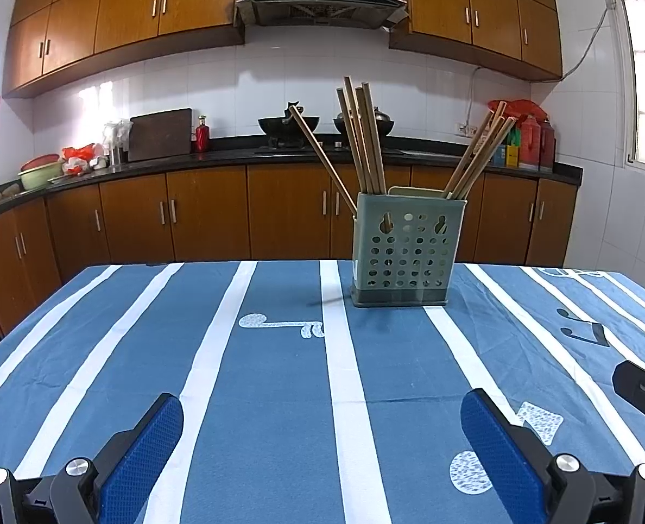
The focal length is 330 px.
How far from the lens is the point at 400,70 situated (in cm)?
186.6

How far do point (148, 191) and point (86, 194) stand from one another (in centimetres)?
36.6

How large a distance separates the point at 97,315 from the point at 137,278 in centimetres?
12.1

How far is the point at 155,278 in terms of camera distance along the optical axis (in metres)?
0.491

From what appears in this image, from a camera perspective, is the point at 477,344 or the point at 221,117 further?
the point at 221,117

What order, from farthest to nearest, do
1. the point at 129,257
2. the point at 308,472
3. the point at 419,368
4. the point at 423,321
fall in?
the point at 129,257
the point at 423,321
the point at 419,368
the point at 308,472

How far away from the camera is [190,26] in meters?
1.322

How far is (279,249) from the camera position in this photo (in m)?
1.599

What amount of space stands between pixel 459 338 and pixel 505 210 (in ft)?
5.245

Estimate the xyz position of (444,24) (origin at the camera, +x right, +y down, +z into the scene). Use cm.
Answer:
(67.0, -135.8, 144.3)

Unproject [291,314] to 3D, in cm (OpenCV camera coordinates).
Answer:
(-3.8, 6.3, 40.2)

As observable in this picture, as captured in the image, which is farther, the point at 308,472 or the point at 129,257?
the point at 129,257

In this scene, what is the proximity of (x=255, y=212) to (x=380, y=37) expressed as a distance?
141.5cm

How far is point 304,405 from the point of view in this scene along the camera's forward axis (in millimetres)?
259

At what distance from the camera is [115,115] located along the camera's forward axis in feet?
5.708

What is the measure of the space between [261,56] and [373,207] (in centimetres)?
188.0

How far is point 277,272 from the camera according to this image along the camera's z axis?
1.701 feet

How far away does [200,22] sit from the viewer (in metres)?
1.323

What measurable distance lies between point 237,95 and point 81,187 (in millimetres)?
1043

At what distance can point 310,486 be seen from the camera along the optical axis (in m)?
0.184

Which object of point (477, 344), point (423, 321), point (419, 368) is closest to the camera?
point (419, 368)

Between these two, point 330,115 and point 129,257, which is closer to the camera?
point 129,257

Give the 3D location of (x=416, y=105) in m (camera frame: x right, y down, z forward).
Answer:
(0.597, -1.028, 1.950)
